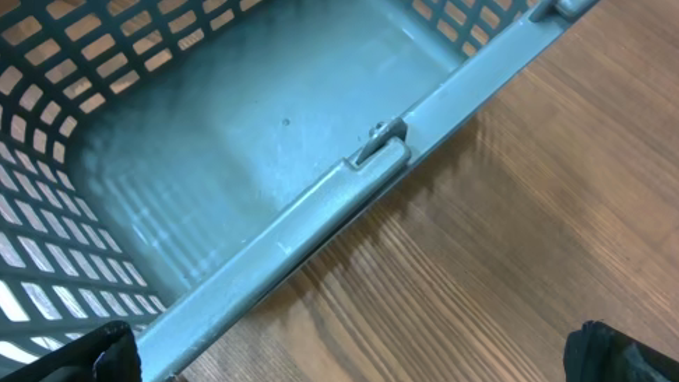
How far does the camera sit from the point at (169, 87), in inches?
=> approx. 18.5 in
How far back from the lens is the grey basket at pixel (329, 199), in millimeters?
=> approx. 165 mm
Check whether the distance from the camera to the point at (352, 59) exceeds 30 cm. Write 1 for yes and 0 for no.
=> 1
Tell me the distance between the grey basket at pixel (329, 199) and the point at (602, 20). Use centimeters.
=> approx. 53.2 cm
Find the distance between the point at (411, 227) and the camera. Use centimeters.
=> approx. 43.7 cm
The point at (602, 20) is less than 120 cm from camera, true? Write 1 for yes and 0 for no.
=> 1
